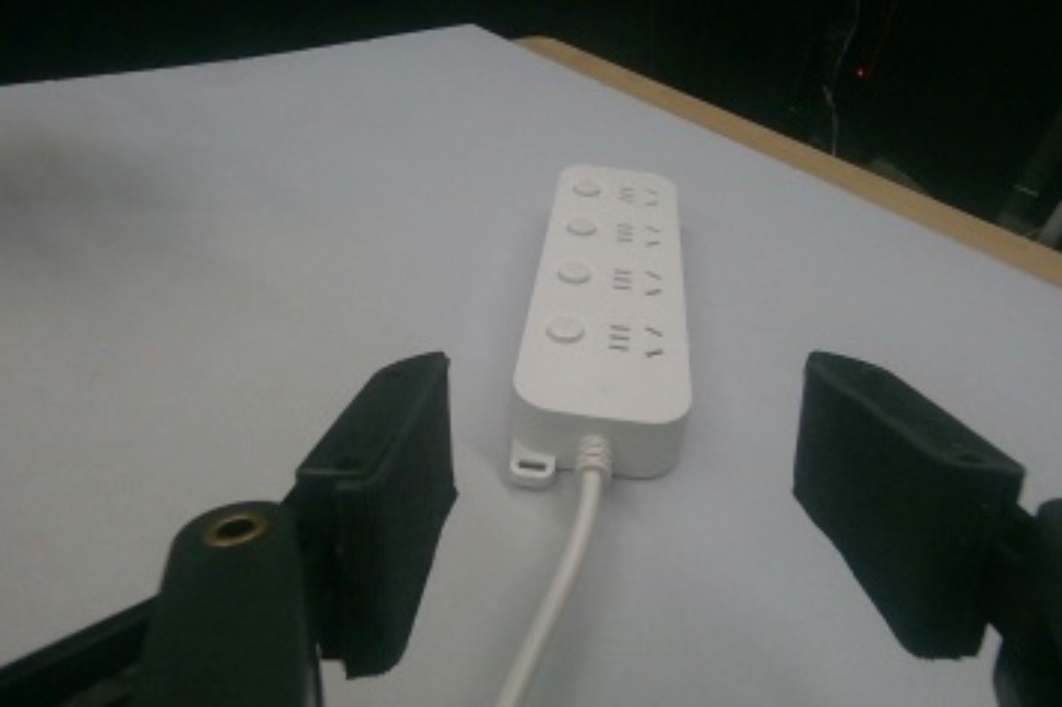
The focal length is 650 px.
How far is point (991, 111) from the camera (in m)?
1.716
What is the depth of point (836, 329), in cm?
33.5
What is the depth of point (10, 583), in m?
0.195
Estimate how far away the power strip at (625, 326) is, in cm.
27.2
